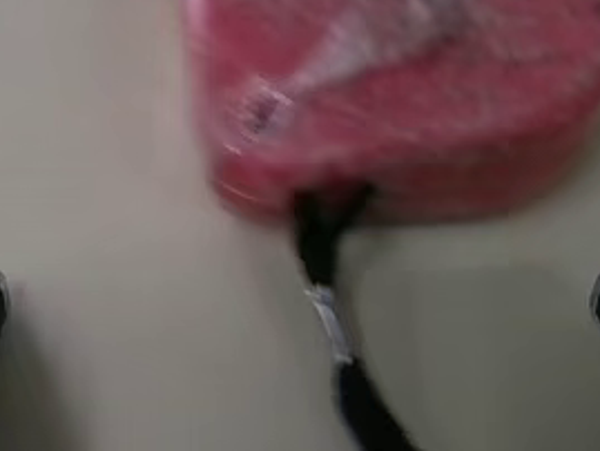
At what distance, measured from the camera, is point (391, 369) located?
0.101 meters

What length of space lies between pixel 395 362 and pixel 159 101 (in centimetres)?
4.8

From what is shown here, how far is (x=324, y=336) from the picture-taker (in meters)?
0.102

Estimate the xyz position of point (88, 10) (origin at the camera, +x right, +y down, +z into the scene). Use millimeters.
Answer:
(-32, -32, 129)

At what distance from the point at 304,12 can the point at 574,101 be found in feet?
0.114

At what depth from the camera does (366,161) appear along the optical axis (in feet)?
0.338

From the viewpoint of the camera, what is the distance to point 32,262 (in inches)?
4.13

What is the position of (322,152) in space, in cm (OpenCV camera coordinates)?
(0.2, -0.8, 10.3)

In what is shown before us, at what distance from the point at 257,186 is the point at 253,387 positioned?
2.4cm

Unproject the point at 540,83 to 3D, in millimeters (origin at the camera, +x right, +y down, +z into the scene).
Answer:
(29, -17, 109)

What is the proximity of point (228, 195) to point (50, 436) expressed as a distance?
36mm

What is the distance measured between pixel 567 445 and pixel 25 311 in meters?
0.063

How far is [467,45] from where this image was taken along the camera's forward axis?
110mm

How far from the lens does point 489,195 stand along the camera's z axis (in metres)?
0.113

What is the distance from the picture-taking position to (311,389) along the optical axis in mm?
99

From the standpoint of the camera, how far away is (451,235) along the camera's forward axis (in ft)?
0.366

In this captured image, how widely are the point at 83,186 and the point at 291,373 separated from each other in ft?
0.120

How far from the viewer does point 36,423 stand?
0.095 meters
